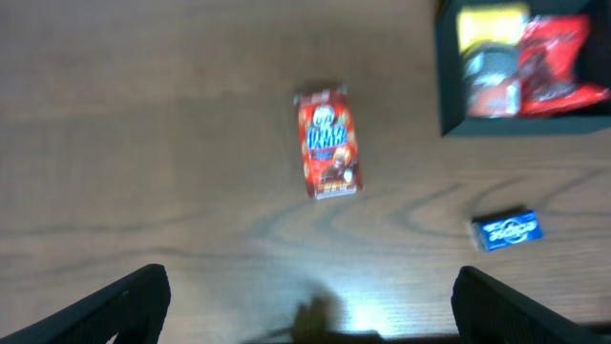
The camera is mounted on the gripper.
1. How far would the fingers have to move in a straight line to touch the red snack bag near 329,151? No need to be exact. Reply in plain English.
Straight-line range from the fingertips to the red snack bag near 329,151: 0.33 metres.
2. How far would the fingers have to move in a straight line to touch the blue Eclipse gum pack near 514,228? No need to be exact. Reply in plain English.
Straight-line range from the fingertips to the blue Eclipse gum pack near 514,228: 0.42 metres.
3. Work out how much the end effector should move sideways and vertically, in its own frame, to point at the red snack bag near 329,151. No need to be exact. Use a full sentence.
The sideways and vertical offset from the gripper's axis to the red snack bag near 329,151 is 0.03 metres right and 0.09 metres down.
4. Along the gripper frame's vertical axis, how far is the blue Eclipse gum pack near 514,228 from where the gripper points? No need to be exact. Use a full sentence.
The up/down move of the end effector in its own frame that lines it up with the blue Eclipse gum pack near 514,228 is 0.18 metres down.
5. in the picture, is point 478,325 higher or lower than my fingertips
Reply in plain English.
Point 478,325 is lower in the picture.
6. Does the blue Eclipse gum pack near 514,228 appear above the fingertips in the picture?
Yes.
